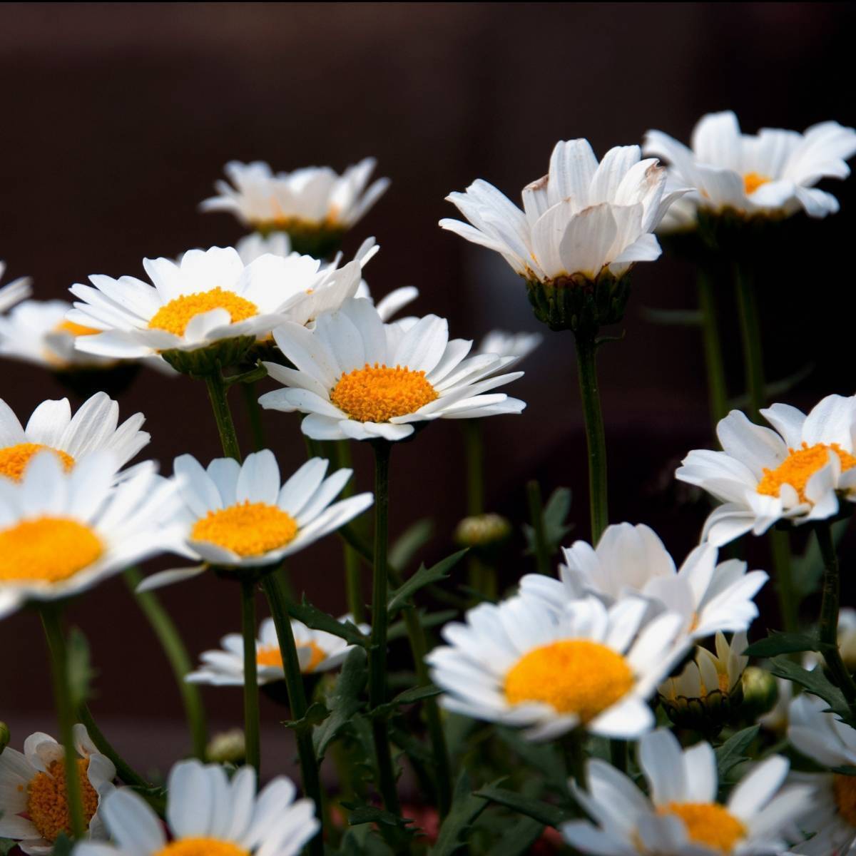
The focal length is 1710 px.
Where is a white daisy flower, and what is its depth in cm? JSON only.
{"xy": [206, 300], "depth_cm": 29.7}
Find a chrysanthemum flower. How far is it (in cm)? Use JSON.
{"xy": [381, 376], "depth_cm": 29.8}
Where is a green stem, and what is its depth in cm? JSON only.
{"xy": [381, 630], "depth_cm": 29.8}
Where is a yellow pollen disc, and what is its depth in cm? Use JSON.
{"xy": [570, 677], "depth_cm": 24.3}
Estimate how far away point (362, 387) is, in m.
0.29
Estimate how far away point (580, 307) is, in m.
0.30
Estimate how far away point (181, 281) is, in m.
0.31
